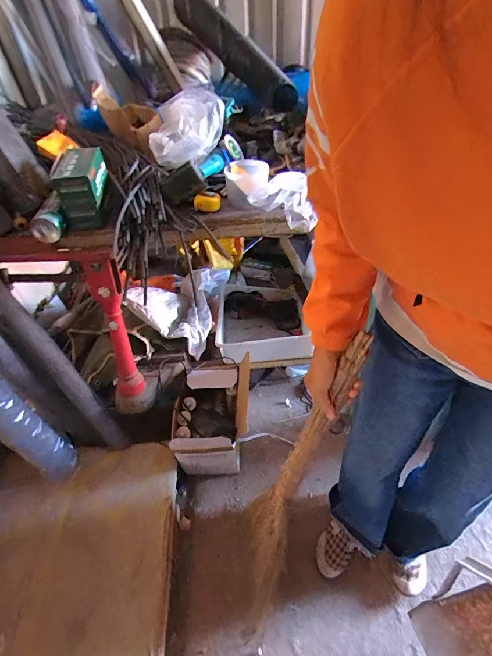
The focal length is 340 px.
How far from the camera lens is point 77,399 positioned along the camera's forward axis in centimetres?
104.2

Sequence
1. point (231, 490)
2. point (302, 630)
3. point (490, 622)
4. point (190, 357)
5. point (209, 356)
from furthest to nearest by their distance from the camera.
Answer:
point (209, 356) → point (190, 357) → point (231, 490) → point (302, 630) → point (490, 622)

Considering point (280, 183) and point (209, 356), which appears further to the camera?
point (209, 356)

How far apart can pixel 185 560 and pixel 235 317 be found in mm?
941

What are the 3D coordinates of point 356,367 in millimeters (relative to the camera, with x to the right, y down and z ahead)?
(165, 60, 512)

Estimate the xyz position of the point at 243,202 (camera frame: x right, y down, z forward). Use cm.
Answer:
(-0.7, -34.6, 94.1)

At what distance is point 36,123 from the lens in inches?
47.48

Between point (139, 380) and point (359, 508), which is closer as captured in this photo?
point (359, 508)

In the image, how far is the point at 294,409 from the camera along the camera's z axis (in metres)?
1.341

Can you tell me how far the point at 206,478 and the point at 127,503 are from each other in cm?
26.7

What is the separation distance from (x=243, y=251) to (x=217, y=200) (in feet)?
3.529

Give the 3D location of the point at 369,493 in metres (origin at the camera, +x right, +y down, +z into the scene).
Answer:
(0.267, 0.357, 0.740)

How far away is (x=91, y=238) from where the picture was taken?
0.868 m

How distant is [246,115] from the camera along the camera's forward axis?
1.244m

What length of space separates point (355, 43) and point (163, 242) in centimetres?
70.3

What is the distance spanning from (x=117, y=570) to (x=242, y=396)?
579mm

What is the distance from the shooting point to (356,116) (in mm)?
220

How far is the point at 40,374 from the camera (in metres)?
0.950

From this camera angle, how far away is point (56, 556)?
0.915 meters

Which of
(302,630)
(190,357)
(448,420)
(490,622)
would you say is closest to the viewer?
(448,420)

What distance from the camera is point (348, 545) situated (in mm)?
979

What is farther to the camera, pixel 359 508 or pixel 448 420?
pixel 359 508

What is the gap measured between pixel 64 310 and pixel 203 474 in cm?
93.3
